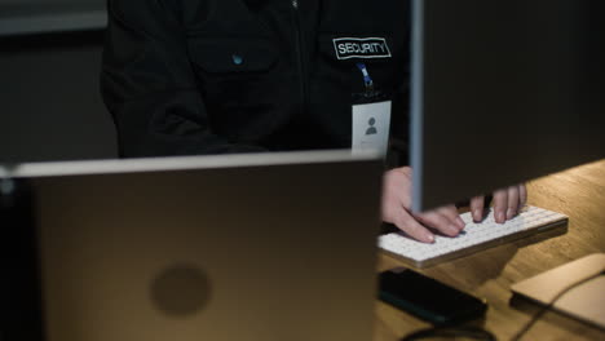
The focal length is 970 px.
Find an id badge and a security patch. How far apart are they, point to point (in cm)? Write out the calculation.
Id badge: pixel (371, 127), depth ≈ 173.0 cm
Security patch: pixel (361, 48), depth ≈ 172.2 cm
Difference across the image ≈ 14.0 cm
Depth difference = 173.0 - 172.2 = 0.8 cm
Total distance = sqrt(difference across the image^2 + depth difference^2) = sqrt(14.0^2 + 0.8^2) = 14.0 cm
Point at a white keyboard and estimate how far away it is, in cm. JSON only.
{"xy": [471, 237], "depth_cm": 129.1}
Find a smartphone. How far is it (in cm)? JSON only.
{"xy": [428, 297], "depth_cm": 112.6}
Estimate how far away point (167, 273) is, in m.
0.914
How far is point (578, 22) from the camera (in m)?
1.094
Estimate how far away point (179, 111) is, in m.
1.551
